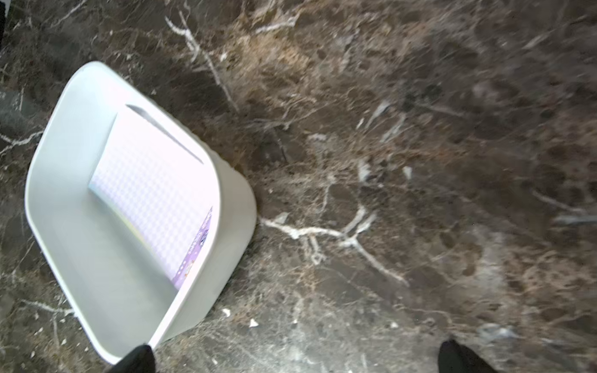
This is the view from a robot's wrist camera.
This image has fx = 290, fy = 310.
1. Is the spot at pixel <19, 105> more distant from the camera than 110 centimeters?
No.
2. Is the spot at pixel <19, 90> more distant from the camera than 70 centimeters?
No.
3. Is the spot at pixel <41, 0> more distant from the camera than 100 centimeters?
No.
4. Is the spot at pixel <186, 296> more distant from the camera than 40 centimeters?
No.
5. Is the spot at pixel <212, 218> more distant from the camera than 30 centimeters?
No.
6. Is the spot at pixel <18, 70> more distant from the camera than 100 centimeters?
No.
